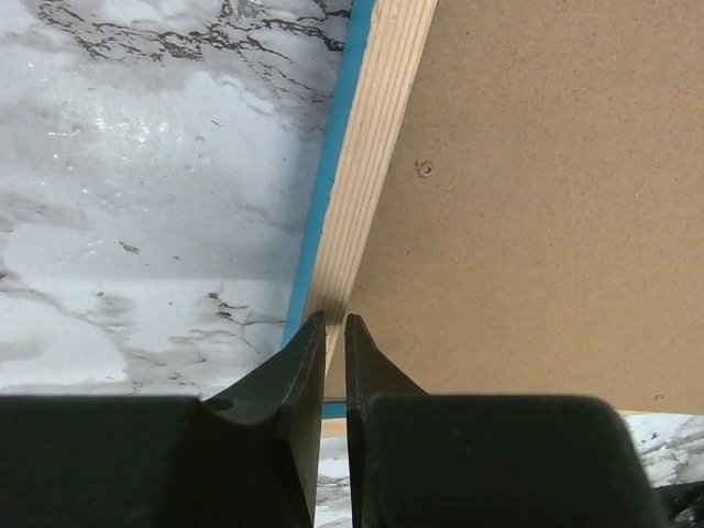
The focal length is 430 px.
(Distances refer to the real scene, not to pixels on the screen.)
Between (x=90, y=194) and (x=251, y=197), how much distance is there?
0.047 metres

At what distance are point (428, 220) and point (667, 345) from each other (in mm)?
181

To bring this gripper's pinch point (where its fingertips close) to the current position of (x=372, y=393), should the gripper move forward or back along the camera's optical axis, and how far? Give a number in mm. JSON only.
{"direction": "back", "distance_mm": 68}

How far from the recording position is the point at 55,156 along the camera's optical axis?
11.9 centimetres

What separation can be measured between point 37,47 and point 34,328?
9.5 cm

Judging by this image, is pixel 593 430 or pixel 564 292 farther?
pixel 564 292

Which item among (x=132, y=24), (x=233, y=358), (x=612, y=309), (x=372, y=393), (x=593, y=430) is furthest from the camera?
(x=612, y=309)

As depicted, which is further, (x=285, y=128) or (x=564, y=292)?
(x=564, y=292)

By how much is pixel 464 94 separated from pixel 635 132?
0.236 feet

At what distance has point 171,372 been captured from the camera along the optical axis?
0.583 ft

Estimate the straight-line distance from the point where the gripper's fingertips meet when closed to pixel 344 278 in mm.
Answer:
16

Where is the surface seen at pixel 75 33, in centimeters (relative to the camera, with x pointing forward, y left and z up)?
(10.4, 6.9, 5.8)

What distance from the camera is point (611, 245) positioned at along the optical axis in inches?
7.32

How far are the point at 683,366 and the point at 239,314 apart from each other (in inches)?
10.32

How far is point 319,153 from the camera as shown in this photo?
13.7 centimetres

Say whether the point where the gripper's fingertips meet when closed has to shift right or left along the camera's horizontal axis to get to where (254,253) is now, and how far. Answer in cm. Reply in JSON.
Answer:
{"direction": "left", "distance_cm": 2.9}

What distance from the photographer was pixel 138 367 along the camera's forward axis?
0.565 feet

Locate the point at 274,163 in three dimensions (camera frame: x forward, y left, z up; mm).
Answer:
(135, 26, 33)

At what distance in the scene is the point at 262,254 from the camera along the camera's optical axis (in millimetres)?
154

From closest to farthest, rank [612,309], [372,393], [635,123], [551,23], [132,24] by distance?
[372,393] < [132,24] < [551,23] < [635,123] < [612,309]

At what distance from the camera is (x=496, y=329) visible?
7.87 inches

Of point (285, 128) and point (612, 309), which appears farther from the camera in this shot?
point (612, 309)

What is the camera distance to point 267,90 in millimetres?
122

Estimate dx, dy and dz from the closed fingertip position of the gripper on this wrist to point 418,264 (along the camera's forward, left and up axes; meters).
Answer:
(0.019, -0.031, 0.021)

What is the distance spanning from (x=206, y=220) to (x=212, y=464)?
10.7 centimetres

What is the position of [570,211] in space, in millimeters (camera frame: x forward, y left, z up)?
(170, -85, 23)

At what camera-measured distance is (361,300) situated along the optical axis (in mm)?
172
